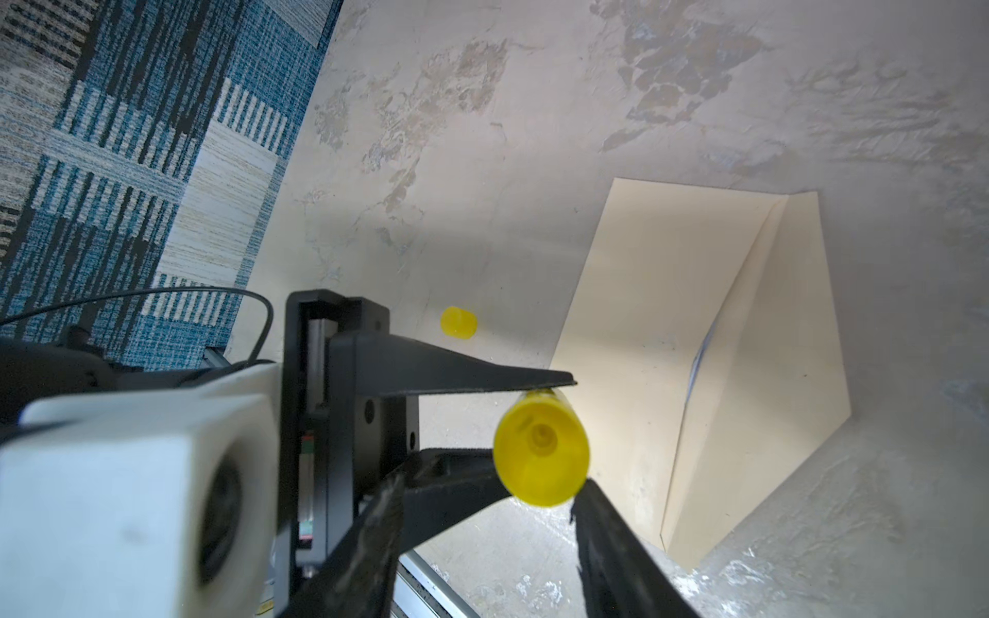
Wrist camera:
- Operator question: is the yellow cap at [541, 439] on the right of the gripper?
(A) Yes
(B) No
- A
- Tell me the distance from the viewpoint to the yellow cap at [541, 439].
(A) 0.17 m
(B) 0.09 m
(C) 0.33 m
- B
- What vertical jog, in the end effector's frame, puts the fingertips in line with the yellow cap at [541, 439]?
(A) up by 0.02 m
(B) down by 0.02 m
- A
